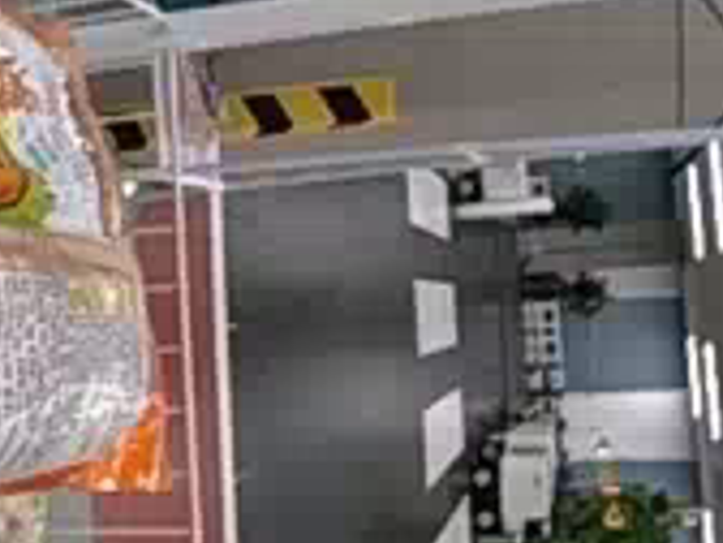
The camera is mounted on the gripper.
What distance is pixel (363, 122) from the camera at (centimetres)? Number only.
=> 207
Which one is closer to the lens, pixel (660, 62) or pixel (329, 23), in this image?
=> pixel (329, 23)
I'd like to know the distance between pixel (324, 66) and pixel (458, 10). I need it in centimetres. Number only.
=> 180
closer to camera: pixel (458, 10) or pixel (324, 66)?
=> pixel (458, 10)
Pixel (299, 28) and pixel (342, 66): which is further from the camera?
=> pixel (342, 66)
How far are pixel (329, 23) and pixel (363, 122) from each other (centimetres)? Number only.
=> 168
